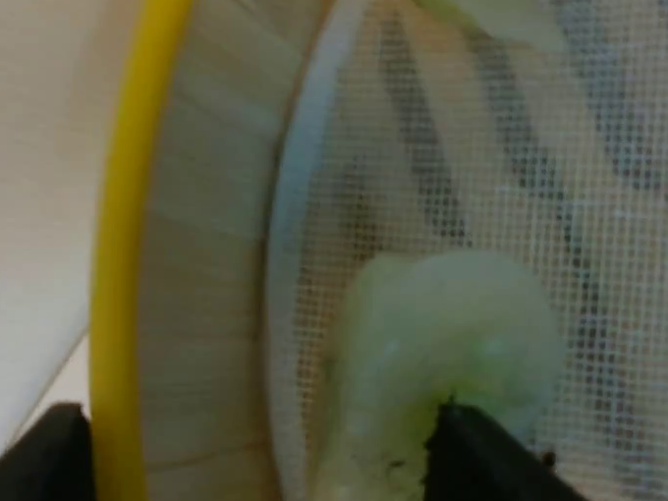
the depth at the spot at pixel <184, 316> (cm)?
12.1 cm

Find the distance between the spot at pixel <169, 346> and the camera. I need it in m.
0.118 m

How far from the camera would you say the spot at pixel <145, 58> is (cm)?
11.4 cm

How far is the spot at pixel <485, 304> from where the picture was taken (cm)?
12.0 cm

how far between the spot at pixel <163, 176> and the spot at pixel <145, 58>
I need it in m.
0.016 m

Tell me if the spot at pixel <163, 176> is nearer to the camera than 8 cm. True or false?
false

